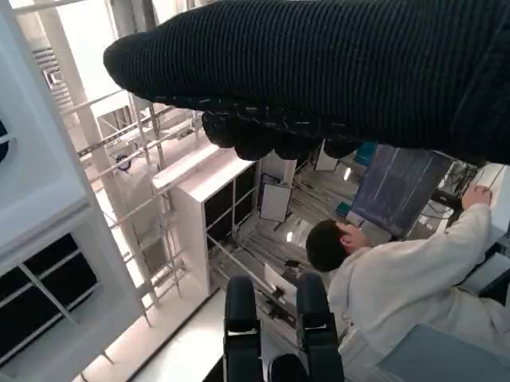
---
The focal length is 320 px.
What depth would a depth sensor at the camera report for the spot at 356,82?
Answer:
0.062 m
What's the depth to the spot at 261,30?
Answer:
0.066 m
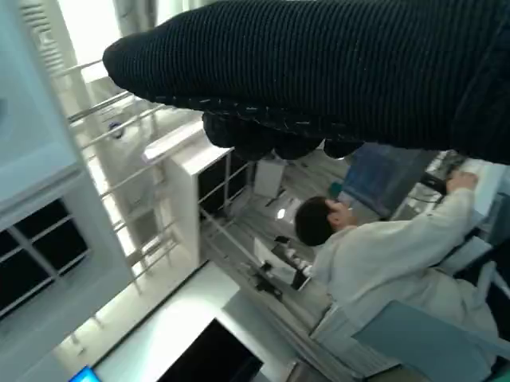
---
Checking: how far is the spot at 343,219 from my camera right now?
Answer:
1.210 m
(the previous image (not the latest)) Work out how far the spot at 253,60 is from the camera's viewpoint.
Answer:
0.068 m
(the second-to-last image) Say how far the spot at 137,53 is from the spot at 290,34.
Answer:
0.042 m
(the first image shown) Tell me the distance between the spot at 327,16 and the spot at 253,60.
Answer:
0.017 m
